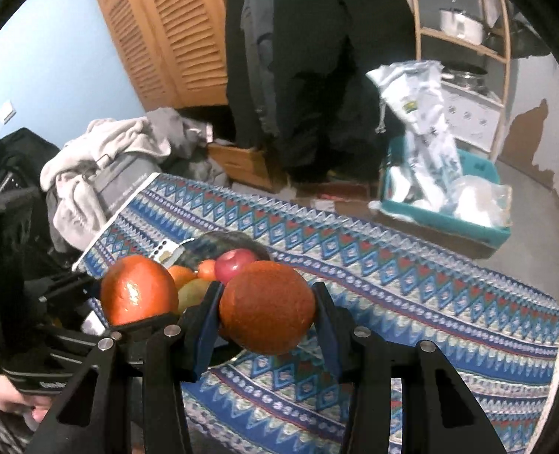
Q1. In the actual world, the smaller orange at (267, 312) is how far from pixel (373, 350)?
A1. 44 millimetres.

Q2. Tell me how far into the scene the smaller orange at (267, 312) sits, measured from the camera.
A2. 88 millimetres.

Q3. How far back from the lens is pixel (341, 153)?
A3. 635 millimetres.

